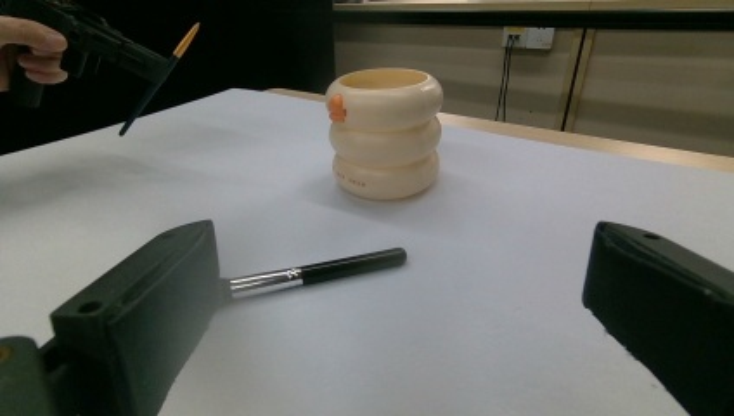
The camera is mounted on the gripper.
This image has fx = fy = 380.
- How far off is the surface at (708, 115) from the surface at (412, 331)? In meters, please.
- Roughly 1.482 meters.
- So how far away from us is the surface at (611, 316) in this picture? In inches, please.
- Estimated at 3.1 inches.
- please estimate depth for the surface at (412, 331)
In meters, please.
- That's 0.218 meters.
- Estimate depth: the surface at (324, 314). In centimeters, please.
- Close to 23.3 centimeters.
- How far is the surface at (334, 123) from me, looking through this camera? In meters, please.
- Close to 0.326 meters.
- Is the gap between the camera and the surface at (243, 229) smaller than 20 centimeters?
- nope
